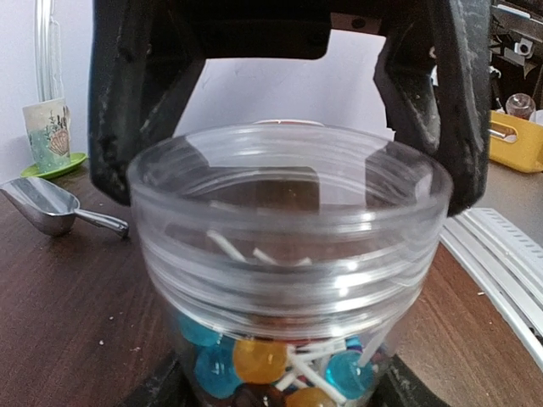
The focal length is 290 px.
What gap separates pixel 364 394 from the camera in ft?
0.21

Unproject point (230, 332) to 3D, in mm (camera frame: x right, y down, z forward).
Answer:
(-11, 28, 62)

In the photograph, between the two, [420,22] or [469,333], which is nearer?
[420,22]

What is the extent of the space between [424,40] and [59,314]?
0.830ft

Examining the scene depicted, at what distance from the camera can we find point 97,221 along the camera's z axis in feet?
0.79

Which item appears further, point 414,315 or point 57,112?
point 57,112

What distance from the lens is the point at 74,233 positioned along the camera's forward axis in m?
0.25

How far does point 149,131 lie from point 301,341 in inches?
2.55

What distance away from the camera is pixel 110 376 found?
12.1 centimetres

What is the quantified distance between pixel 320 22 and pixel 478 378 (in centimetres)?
19.7

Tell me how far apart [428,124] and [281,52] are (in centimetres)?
6.9

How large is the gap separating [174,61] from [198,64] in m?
0.01

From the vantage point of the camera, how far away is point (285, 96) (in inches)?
22.36

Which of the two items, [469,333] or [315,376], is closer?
[315,376]

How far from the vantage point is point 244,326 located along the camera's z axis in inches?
2.39

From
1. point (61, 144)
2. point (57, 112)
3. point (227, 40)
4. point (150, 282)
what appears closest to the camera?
point (227, 40)

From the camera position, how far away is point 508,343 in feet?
0.44

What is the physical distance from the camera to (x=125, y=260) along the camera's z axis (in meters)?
0.22

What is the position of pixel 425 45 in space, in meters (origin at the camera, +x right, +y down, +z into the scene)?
(0.048, -0.054, 0.074)

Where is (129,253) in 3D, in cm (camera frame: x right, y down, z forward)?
(-13.1, 3.7, 22.7)

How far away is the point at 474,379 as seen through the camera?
0.12m

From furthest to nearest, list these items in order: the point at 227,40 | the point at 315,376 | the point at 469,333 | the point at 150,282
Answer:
the point at 150,282, the point at 469,333, the point at 227,40, the point at 315,376

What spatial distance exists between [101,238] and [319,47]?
25.8 cm
